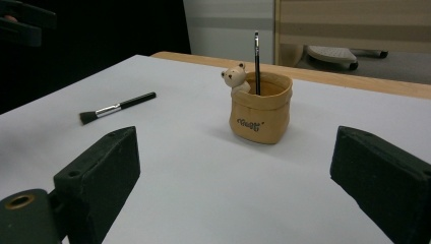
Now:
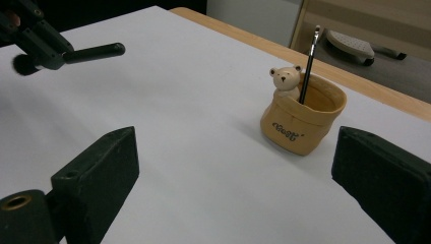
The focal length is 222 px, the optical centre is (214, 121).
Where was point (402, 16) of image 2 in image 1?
[365, 19]
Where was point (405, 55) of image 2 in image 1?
[386, 53]
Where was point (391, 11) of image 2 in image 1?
[355, 17]
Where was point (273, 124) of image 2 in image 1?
[238, 120]
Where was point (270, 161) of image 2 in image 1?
[242, 154]
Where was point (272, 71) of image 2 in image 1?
[223, 74]
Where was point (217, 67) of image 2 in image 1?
[191, 90]
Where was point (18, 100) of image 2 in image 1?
[15, 150]
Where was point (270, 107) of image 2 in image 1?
[232, 106]
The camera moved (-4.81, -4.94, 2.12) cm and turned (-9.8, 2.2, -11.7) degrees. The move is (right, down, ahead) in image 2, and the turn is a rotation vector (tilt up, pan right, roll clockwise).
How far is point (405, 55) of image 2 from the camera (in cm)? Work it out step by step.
Match in image 1: (386, 53)
Lens distortion: small
With the camera's turn undone = (386, 53) rotated by (9.8, -2.2, 11.7) degrees = (396, 50)
Shift in x = 396 - 405 = -9 px, too small to triangulate
Depth ≈ 173.4 cm
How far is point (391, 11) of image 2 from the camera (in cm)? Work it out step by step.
Match in image 1: (355, 17)
Lens distortion: small
With the camera's turn undone = (355, 17) rotated by (9.8, -2.2, 11.7) degrees = (378, 4)
Shift in x = 378 - 391 = -13 px
Pixels from centre = 378 - 214 = 164 px
Depth = (focal length · move right - pixels from centre · move ahead) / shift = (222 · (-4.81) - 164 · 2.12) / (-13) = (-1067.82 - 347.68) / (-13) = -1415.5 / (-13) = 108.9 cm
